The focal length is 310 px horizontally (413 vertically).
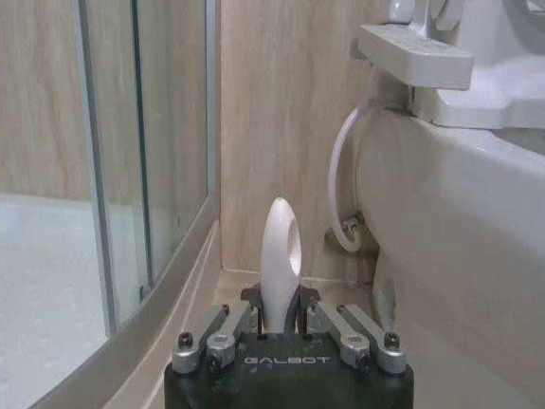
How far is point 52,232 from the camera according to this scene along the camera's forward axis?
2.647ft

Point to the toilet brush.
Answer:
(281, 240)

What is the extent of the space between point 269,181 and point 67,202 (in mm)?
582

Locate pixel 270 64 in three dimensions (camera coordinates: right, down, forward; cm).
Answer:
(-0.6, -26.2, 76.1)

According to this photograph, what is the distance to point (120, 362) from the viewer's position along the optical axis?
0.411 metres

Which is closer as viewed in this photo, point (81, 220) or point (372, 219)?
point (372, 219)

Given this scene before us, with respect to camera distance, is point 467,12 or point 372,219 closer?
point 467,12

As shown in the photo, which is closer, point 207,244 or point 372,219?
point 372,219

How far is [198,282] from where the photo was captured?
0.718 metres

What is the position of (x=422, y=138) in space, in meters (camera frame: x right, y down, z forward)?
(0.213, -0.071, 0.440)

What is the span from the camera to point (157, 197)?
552mm

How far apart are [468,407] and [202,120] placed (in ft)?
2.198

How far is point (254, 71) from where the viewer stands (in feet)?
2.507

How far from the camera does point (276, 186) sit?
0.842 m

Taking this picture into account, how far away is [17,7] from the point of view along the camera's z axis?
2.511ft

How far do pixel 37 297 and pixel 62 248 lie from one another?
0.140 metres

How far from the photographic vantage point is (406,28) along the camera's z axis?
526mm

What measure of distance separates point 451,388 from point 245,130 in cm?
58.8
